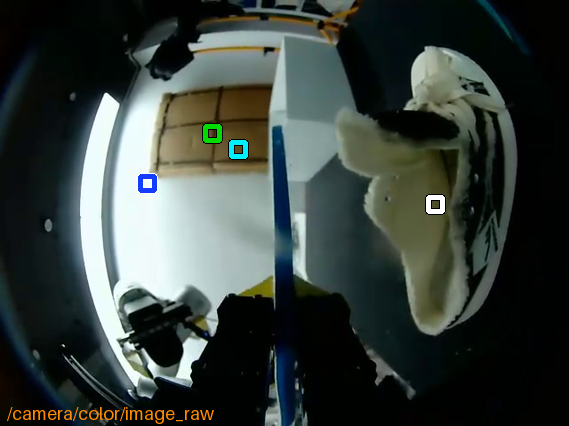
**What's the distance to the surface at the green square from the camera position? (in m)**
Approximately 1.35 m.

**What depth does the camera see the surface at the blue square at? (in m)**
The depth is 1.36 m.

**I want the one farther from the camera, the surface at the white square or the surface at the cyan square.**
It's the surface at the cyan square.

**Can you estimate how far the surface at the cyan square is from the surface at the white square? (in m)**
They're about 1.42 m apart.

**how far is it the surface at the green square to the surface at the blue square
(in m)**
Around 0.77 m.

